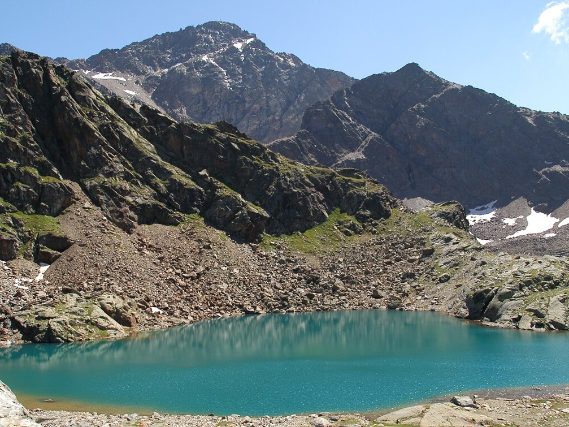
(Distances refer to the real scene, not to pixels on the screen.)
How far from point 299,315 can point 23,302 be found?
41.9 m

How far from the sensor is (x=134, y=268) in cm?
7572

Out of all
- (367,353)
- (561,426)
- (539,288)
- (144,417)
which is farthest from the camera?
(539,288)

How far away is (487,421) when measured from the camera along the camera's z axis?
24207mm

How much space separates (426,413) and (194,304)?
54.5m

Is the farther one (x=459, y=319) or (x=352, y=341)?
(x=459, y=319)

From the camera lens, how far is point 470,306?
76005 millimetres

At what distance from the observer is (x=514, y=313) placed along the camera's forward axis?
6752cm

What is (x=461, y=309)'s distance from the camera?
3046 inches

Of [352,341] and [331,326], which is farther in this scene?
[331,326]

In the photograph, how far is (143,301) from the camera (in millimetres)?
68742

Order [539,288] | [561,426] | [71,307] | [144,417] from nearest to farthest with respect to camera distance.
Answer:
[561,426] → [144,417] → [71,307] → [539,288]

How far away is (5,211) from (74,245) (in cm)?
1389

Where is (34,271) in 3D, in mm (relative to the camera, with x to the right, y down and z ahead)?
(-37931, 8759, 69450)

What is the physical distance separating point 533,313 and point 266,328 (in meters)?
38.3

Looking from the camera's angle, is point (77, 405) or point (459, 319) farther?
point (459, 319)

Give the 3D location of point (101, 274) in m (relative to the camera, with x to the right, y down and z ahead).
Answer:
(-28.27, 9.37, 70.89)

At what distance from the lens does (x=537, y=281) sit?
7219 centimetres

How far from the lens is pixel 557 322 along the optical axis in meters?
62.7

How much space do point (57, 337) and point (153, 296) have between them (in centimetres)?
1904

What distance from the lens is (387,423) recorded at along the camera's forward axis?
24471mm

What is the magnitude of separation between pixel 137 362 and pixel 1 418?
107 ft

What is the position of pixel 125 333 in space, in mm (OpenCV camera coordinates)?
(-20654, 15601, 59339)
